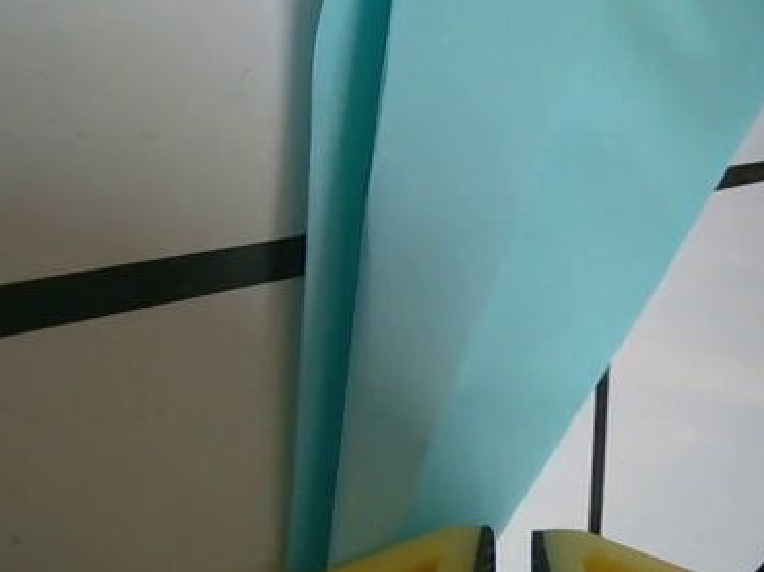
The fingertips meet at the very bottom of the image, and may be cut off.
| finger alignment to the paper plane near (527, 180) | 0.2 centimeters right, 3.7 centimeters up |
| depth reading for the paper plane near (527, 180) | 10.2 centimeters |
